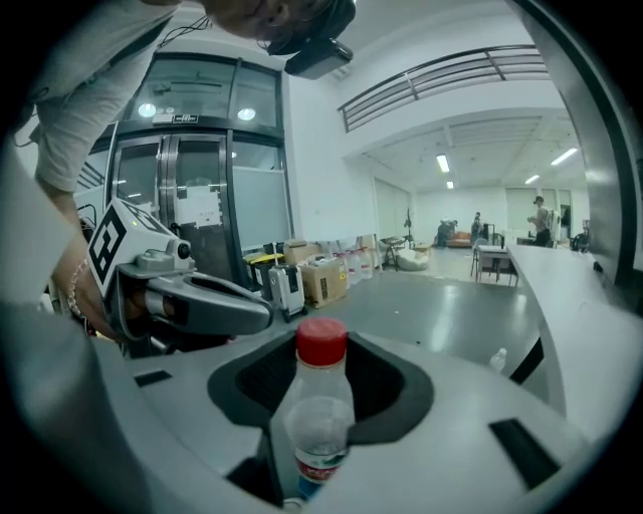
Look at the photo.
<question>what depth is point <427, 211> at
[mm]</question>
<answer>Roughly 5672 millimetres</answer>
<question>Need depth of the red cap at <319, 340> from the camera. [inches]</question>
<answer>Roughly 3.2 inches</answer>
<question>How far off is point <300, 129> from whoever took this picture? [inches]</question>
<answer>Roughly 82.3 inches</answer>
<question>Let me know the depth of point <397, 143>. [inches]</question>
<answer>Roughly 99.5 inches</answer>
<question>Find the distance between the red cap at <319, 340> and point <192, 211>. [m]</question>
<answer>Roughly 2.287 metres</answer>
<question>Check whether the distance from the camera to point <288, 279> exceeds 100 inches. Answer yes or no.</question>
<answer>No</answer>
